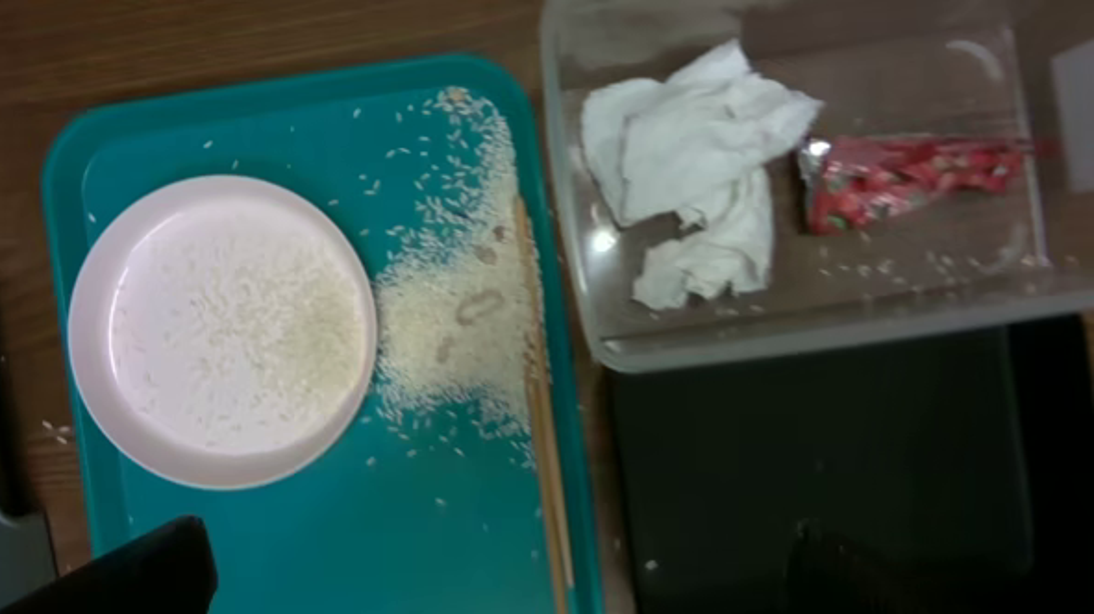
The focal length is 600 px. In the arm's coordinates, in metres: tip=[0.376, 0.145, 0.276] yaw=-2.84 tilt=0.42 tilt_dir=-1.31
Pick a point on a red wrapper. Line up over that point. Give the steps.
Red wrapper: at (878, 178)
Where the gripper would land: (491, 384)
Gap right in the picture ≈ 0.223 m
Gap up in the picture ≈ 0.122 m
Picture right, in the arm's axes = (cos(yaw), sin(yaw)) = (cos(-2.84), sin(-2.84)) = (-0.955, -0.297)
Picture up, in the arm's axes = (-sin(yaw), cos(yaw)) = (0.297, -0.955)
Move = gap right * picture right + gap up * picture up = 0.223 * (-0.955, -0.297) + 0.122 * (0.297, -0.955) = (-0.177, -0.183) m
New position = tip + move = (0.376, 0.145) + (-0.177, -0.183) = (0.199, -0.038) m
Distance to move = sqrt((-0.177)^2 + (-0.183)^2) = 0.255 m
Lined up before the move (within 0.02 m)? 0.255 >= 0.02, so no
